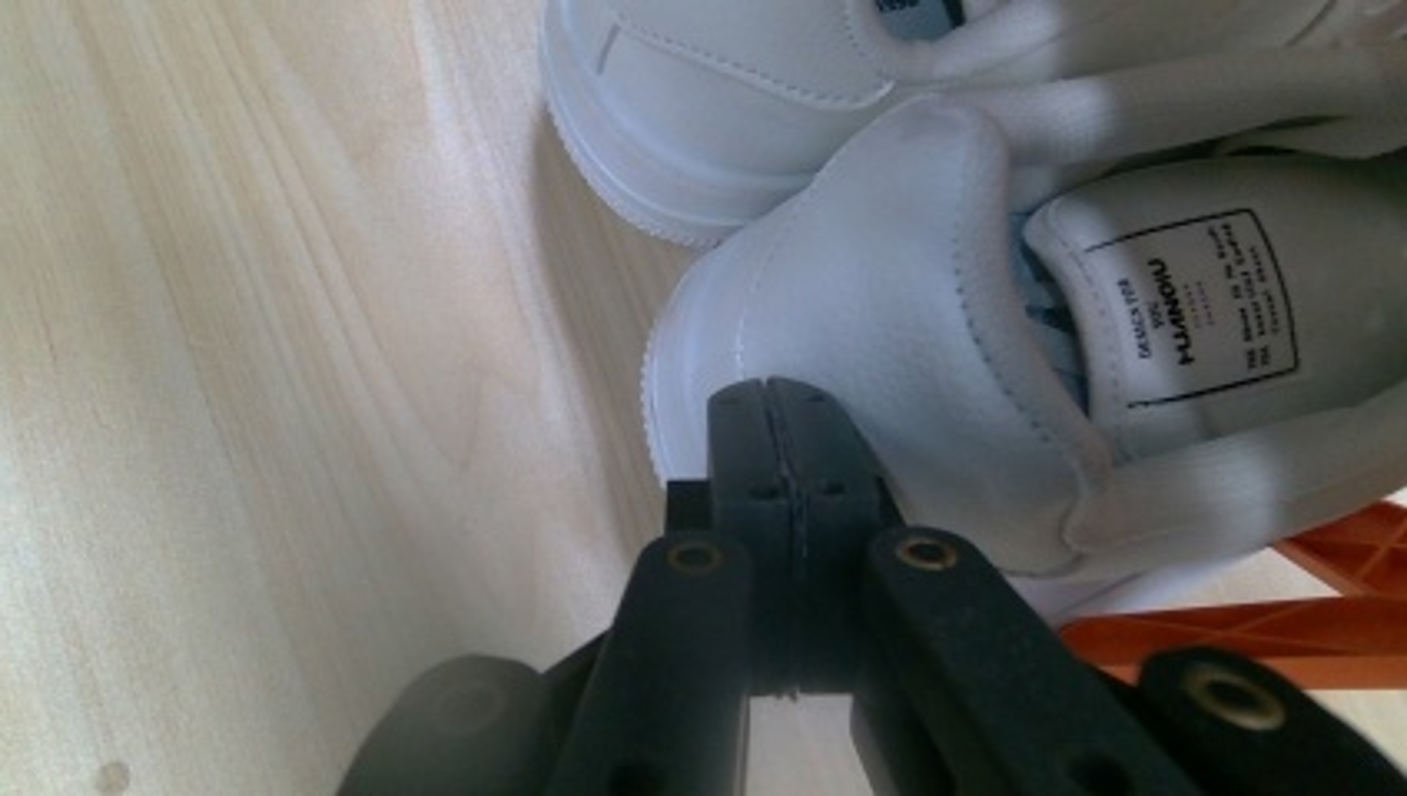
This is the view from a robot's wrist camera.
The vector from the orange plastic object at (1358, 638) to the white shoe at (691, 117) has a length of 17 cm.
